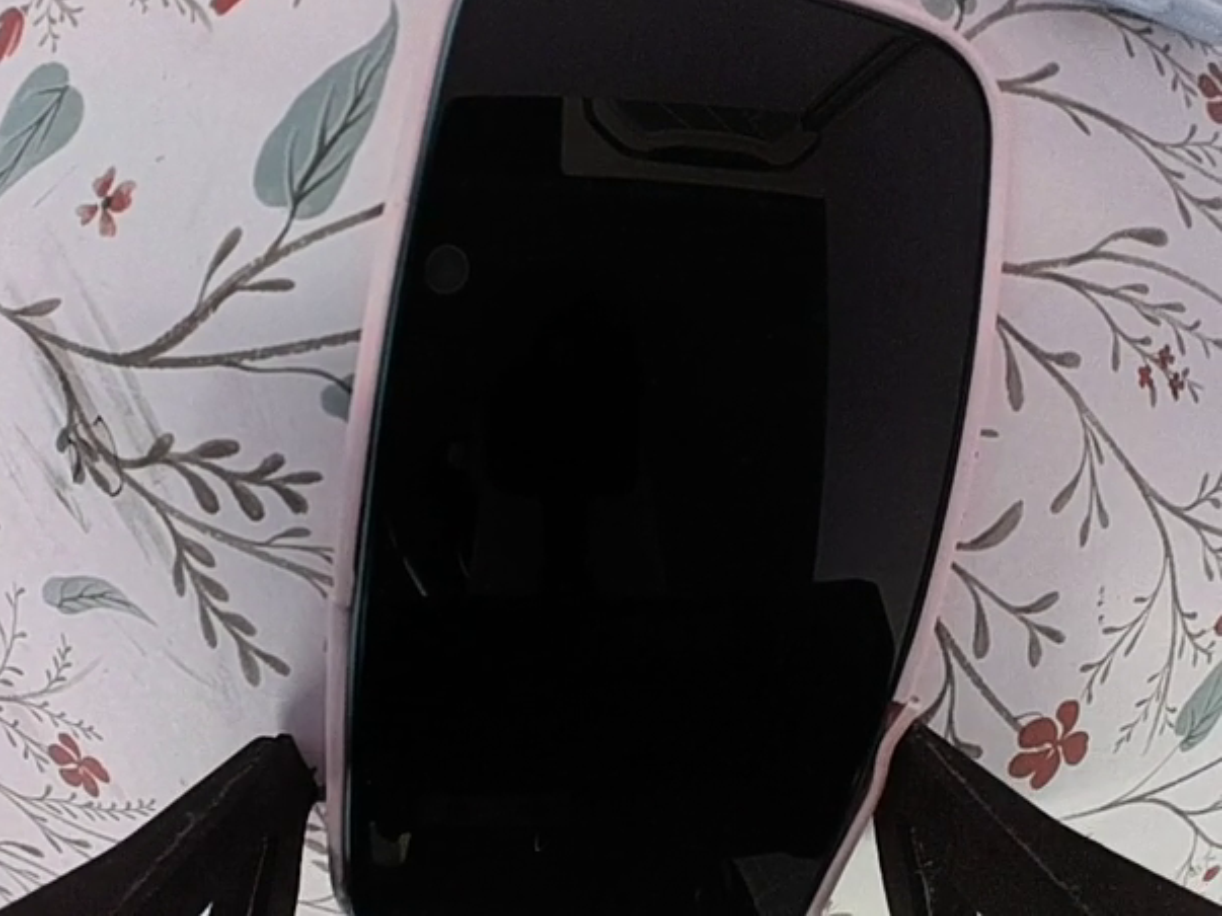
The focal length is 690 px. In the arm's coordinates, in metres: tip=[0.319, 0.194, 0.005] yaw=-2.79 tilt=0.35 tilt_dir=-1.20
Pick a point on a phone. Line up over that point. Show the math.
Phone: pixel (665, 408)
Going straight down, the gripper lands at: (585, 778)
Error right in the image ~ 0.011 m
Error up in the image ~ 0.054 m
Image right, in the arm's axes = (cos(yaw), sin(yaw)) = (cos(-2.79), sin(-2.79)) = (-0.939, -0.344)
Image up, in the arm's axes = (-sin(yaw), cos(yaw)) = (0.344, -0.939)
Move = error right * image right + error up * image up = 0.011 * (-0.939, -0.344) + 0.054 * (0.344, -0.939) = (0.008, -0.054) m
New position = tip + move = (0.319, 0.194) + (0.008, -0.054) = (0.327, 0.140) m
Length of the move = sqrt(0.008**2 + (-0.054)**2) = 0.055 m
Lined up before the move (within 0.02 m)? 0.055 >= 0.02, so no
